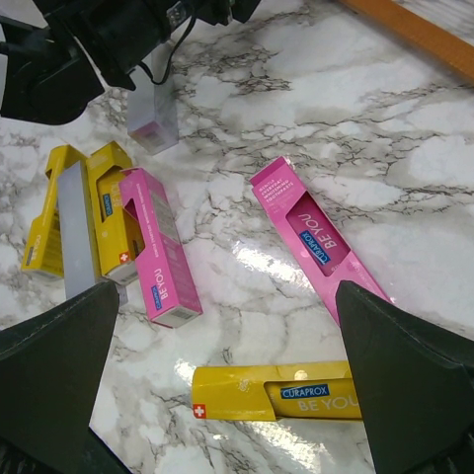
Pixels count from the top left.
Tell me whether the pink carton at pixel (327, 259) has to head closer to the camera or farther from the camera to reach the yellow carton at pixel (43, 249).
farther
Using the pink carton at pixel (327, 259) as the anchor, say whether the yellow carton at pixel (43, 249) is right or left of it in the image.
left
